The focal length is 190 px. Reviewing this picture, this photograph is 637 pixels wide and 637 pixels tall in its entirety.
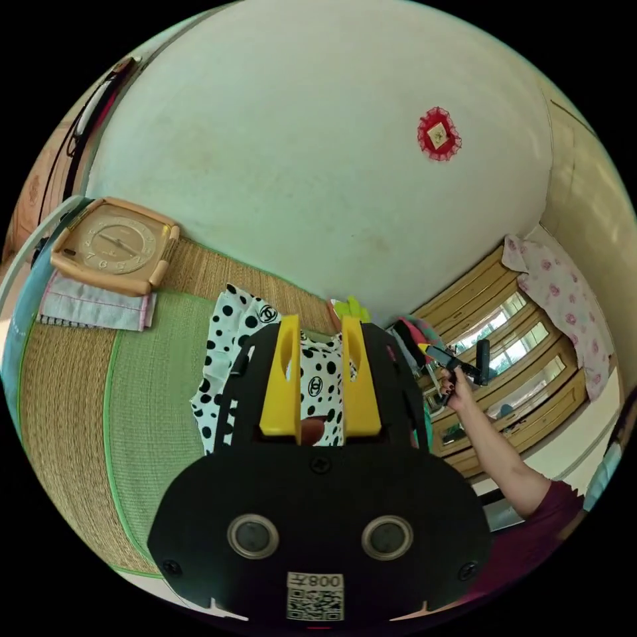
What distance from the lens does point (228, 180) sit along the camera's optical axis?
1.355 ft

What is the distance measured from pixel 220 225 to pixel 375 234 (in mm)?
645

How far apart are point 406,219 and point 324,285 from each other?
0.527 m

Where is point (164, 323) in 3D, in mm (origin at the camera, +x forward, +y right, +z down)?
(338, -361, -5)

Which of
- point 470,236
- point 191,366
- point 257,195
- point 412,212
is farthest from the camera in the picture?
point 470,236

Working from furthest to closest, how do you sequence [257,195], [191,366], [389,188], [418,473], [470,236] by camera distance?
[470,236] > [389,188] > [257,195] > [191,366] > [418,473]

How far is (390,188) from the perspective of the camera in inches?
23.05

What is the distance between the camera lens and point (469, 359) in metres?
1.233

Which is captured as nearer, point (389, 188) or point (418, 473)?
point (418, 473)

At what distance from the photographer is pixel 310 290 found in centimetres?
95.6

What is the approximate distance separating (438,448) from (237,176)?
2.112 meters

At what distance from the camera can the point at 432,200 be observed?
66.7cm

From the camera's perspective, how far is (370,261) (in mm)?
906

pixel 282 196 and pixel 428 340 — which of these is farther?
pixel 428 340

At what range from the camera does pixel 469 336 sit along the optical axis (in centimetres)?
125.3

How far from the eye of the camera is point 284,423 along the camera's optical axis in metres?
0.064

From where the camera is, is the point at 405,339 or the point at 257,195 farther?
the point at 405,339

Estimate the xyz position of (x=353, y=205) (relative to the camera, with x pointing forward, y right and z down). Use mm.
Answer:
(620, 123, -459)

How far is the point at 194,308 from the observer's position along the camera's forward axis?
0.422 m

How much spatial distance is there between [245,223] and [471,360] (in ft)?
5.734

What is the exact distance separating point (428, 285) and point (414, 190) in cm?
89.1

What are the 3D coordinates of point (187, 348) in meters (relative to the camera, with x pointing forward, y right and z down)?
(0.357, -0.304, 0.052)

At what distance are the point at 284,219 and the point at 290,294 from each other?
12.56 inches
